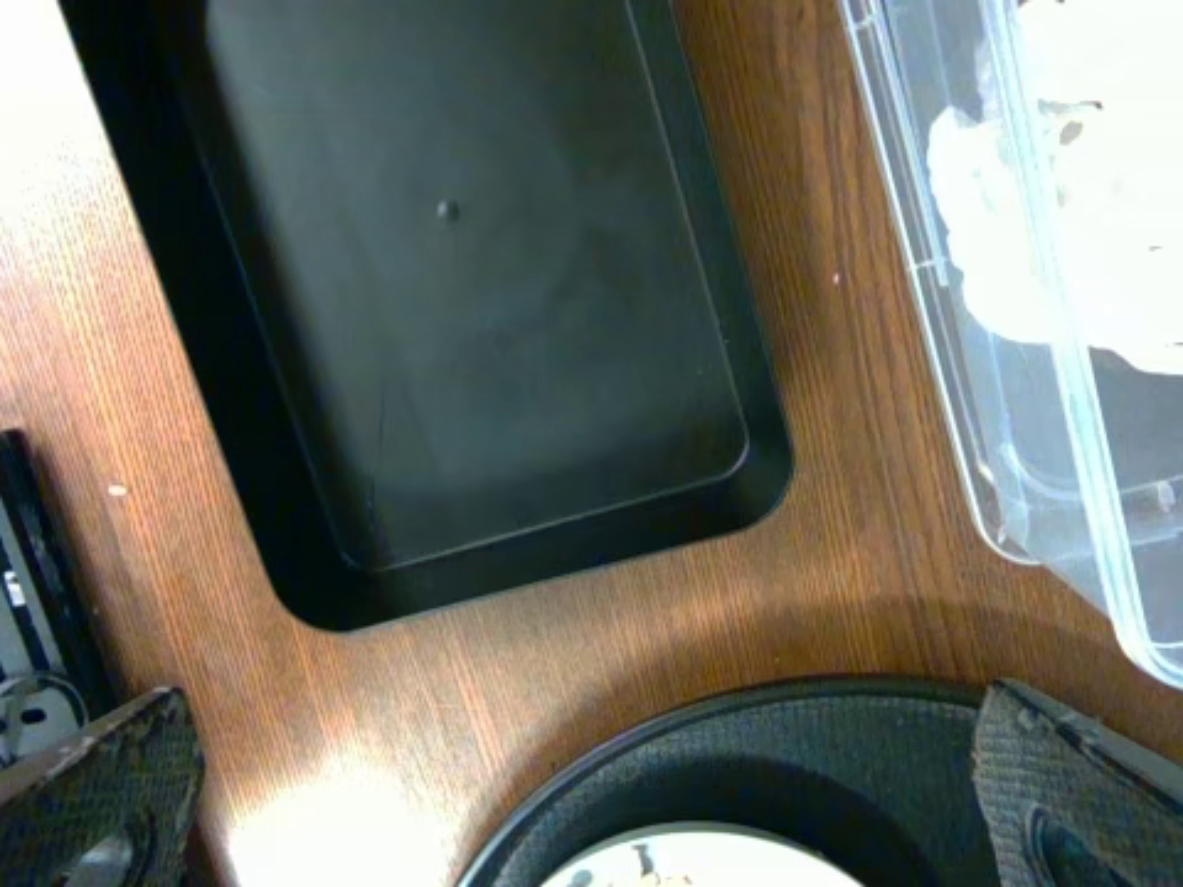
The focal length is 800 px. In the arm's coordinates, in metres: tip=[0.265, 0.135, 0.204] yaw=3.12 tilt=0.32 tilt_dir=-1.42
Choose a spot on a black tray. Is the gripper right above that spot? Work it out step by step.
Black tray: pixel (420, 173)
Spot straight below the gripper: (623, 453)
Offset right in the picture ≈ -0.077 m
Offset up in the picture ≈ 0.103 m
Picture right, in the arm's axes = (cos(yaw), sin(yaw)) = (cos(3.12), sin(3.12)) = (-1.000, 0.022)
Picture up, in the arm's axes = (-sin(yaw), cos(yaw)) = (-0.022, -1.000)
Move = offset right × picture right + offset up × picture up = -0.077 × (-1.000, 0.022) + 0.103 × (-0.022, -1.000) = (0.075, -0.105) m
New position = tip + move = (0.265, 0.135) + (0.075, -0.105) = (0.340, 0.030) m
Distance to move = √(0.075² + (-0.105)²) = 0.129 m
Lined up (within 0.02 m)? 0.129 ≥ 0.02, so no
